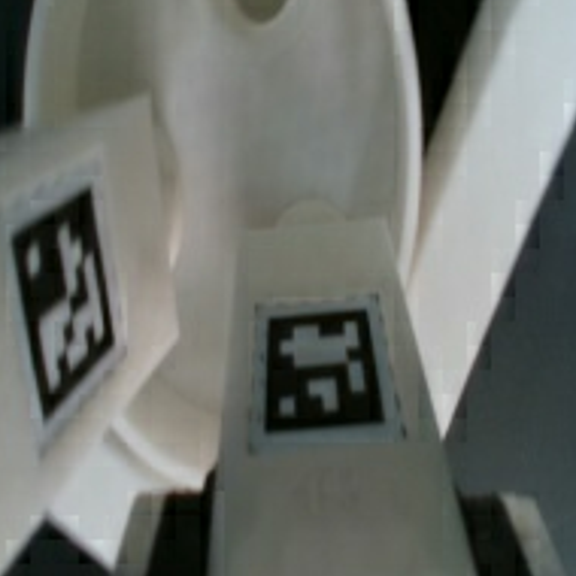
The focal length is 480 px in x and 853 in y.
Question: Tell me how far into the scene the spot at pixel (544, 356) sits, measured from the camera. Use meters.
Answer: 0.152 meters

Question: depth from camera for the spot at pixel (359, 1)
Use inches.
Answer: 5.0 inches

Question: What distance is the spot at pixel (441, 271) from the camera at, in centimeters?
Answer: 12.1 centimeters

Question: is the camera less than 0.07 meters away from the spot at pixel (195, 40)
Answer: no

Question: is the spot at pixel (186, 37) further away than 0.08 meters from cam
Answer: yes

